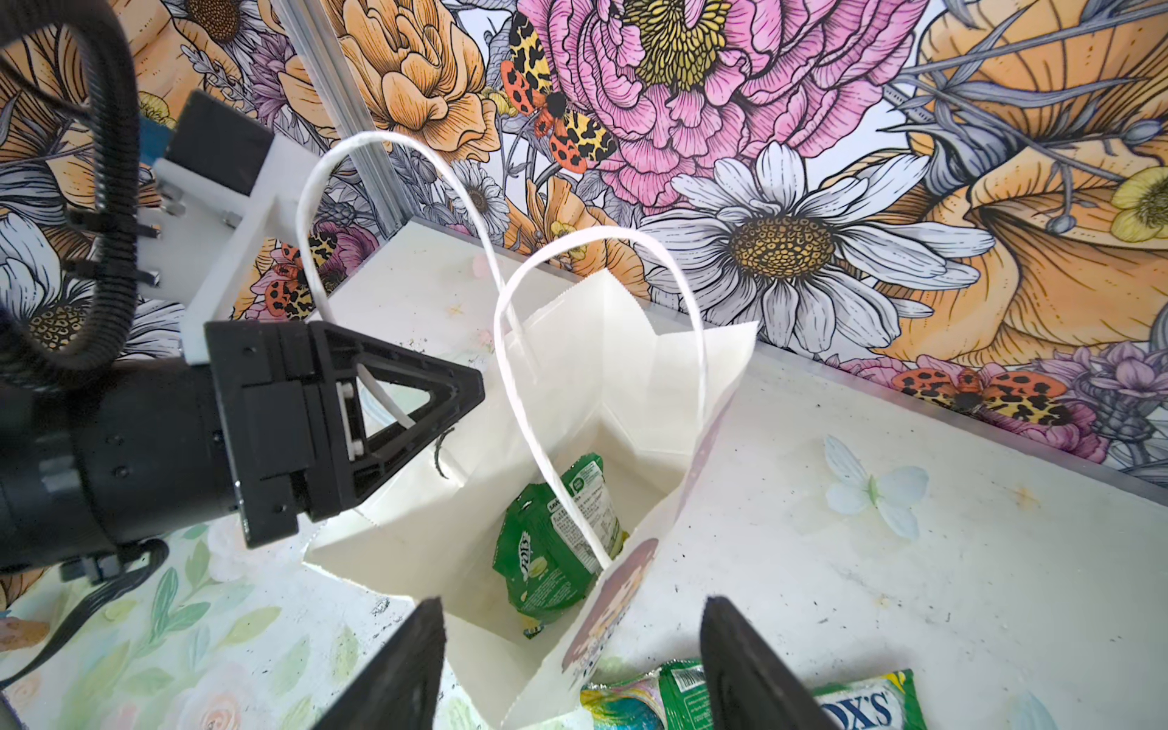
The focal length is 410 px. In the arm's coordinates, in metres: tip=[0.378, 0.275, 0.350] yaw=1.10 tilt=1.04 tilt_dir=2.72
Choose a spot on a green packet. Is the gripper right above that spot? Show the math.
Green packet: pixel (545, 561)
Going straight down, the gripper lands at: (603, 652)
Offset right in the image ≈ -0.043 m
Offset up in the image ≈ 0.056 m
Image right, in the arm's axes = (cos(yaw), sin(yaw)) = (cos(1.10), sin(1.10)) = (0.454, 0.891)
Image up, in the arm's axes = (-sin(yaw), cos(yaw)) = (-0.891, 0.454)
Move = offset right × image right + offset up × image up = -0.043 × (0.454, 0.891) + 0.056 × (-0.891, 0.454) = (-0.069, -0.013) m
Target = tip + move = (0.378, 0.275) + (-0.069, -0.013) = (0.309, 0.262) m
Distance to move = √((-0.069)² + (-0.013)²) = 0.070 m
Lined up (within 0.02 m)? 0.070 ≥ 0.02, so no
